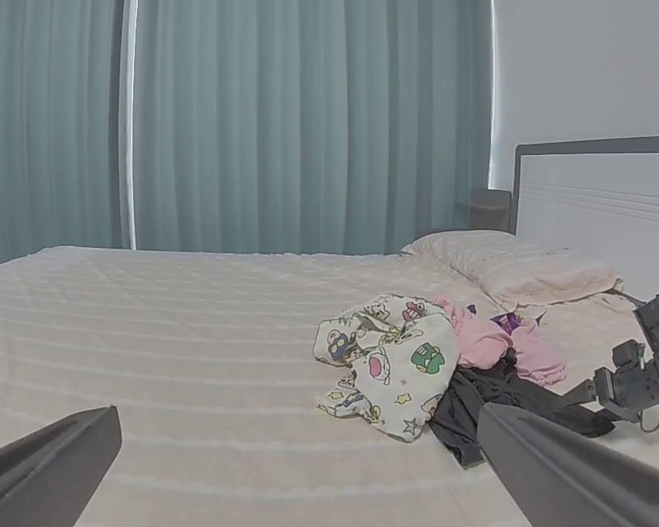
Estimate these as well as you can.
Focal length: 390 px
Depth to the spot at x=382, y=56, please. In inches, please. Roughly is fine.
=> around 67in
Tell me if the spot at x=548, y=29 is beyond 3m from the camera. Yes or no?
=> no
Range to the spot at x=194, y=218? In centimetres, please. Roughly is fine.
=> around 183cm
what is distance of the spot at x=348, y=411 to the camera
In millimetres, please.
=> around 539mm
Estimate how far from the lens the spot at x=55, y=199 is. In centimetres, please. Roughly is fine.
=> around 174cm
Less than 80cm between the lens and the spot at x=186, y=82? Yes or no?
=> no
